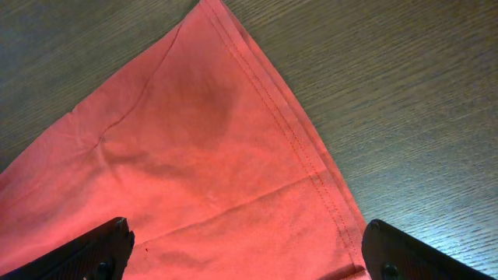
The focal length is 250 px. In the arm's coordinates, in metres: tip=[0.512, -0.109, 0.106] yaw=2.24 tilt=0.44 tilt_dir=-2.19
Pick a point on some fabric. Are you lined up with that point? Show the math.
Fabric: pixel (187, 152)
Where the gripper would land: (264, 181)
Gap right in the picture ≈ -0.064 m
Gap up in the picture ≈ 0.022 m
Picture right, in the arm's axes = (cos(yaw), sin(yaw)) = (cos(2.24), sin(2.24)) = (-0.620, 0.784)
Picture up, in the arm's axes = (-sin(yaw), cos(yaw)) = (-0.784, -0.620)
Move = gap right · picture right + gap up · picture up = -0.064 · (-0.620, 0.784) + 0.022 · (-0.784, -0.620) = (0.022, -0.064) m
Goal = tip + move = (0.512, -0.109) + (0.022, -0.064) = (0.534, -0.173) m
Distance to move = √(0.022² + (-0.064)²) = 0.068 m
Lined up (within 0.02 m)? 0.068 ≥ 0.02, so no
